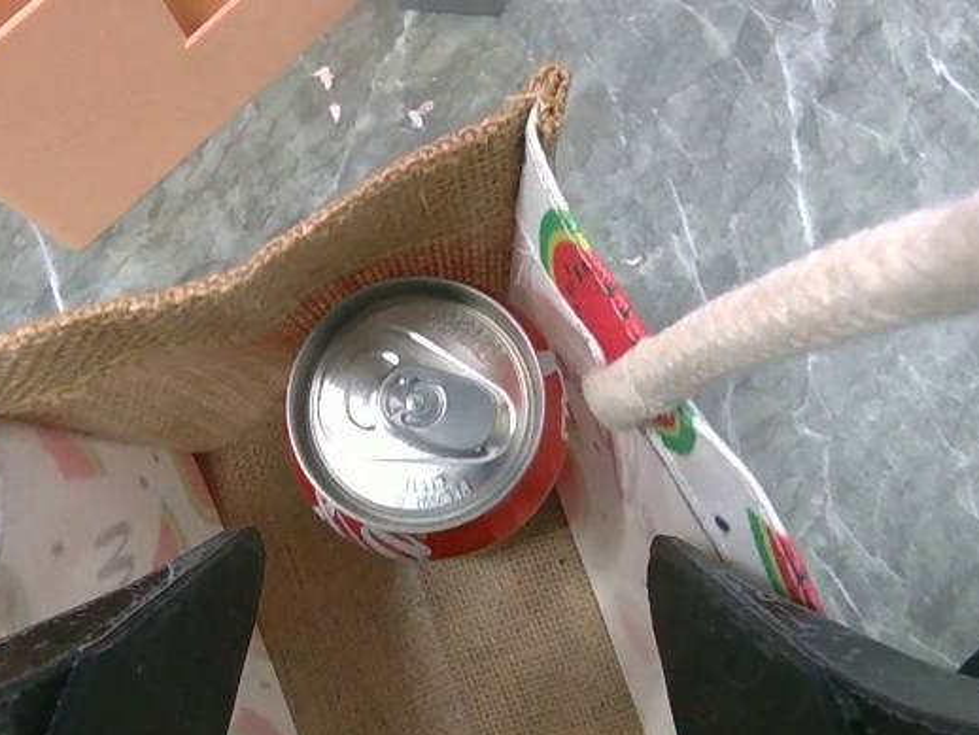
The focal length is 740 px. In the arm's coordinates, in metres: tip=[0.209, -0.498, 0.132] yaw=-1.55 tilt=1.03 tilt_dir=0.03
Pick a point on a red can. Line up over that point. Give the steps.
Red can: at (428, 433)
Where the gripper would land: (468, 553)
Gap right in the image ≈ -0.007 m
Gap up in the image ≈ 0.024 m
Image right, in the arm's axes = (cos(yaw), sin(yaw)) = (cos(-1.55), sin(-1.55)) = (0.021, -1.000)
Image up, in the arm's axes = (-sin(yaw), cos(yaw)) = (1.000, 0.021)
Move = gap right · image right + gap up · image up = -0.007 · (0.021, -1.000) + 0.024 · (1.000, 0.021) = (0.024, 0.008) m
Goal = tip + move = (0.209, -0.498) + (0.024, 0.008) = (0.233, -0.490) m
Length of the move = √(0.024² + 0.008²) = 0.025 m
Lined up to begin with (within 0.02 m)? 0.025 ≥ 0.02, so no
